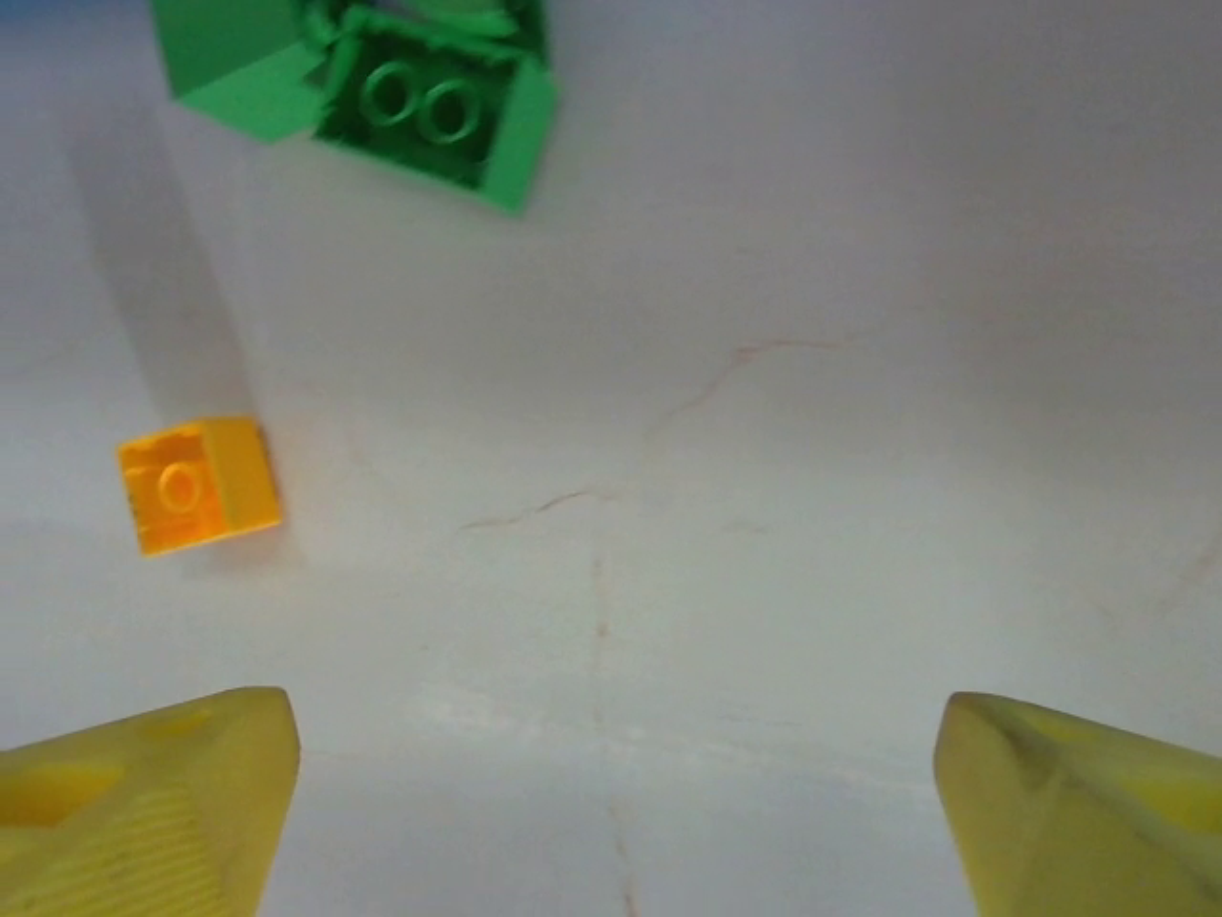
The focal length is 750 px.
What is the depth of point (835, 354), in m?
0.168
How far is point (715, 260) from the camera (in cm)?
17.5
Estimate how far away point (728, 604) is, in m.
0.180
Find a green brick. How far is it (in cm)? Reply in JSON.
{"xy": [443, 104], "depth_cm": 16.9}
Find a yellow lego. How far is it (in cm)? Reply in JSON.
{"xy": [197, 478], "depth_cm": 19.7}
